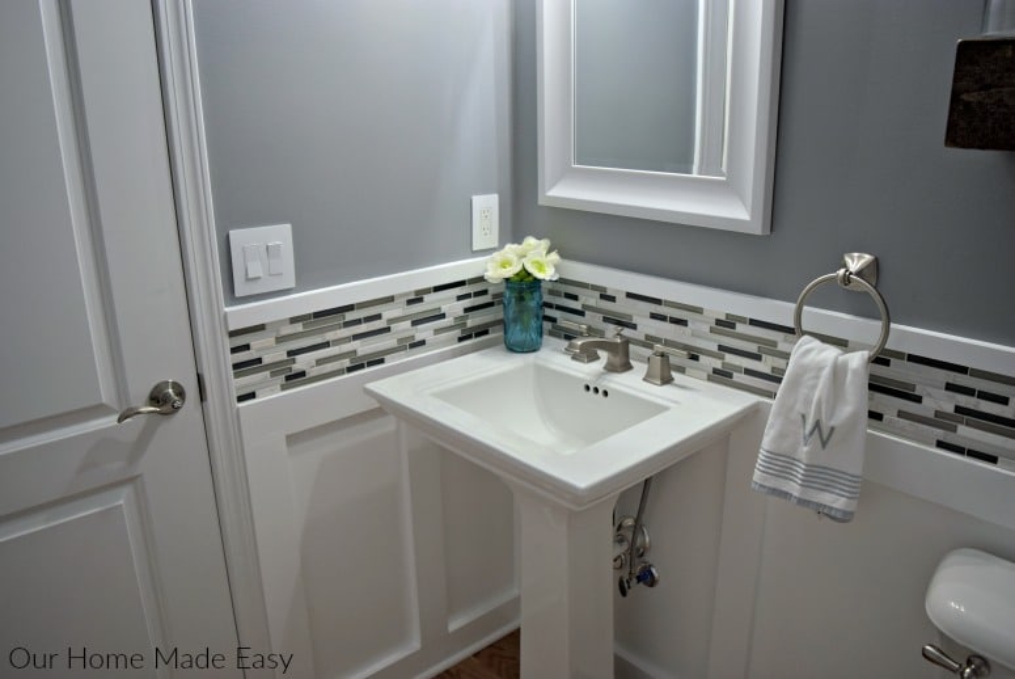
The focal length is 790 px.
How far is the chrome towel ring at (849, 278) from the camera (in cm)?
131.0
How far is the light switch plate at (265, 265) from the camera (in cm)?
149.7
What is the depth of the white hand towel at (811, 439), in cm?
127.8
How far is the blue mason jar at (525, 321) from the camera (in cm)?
182.0
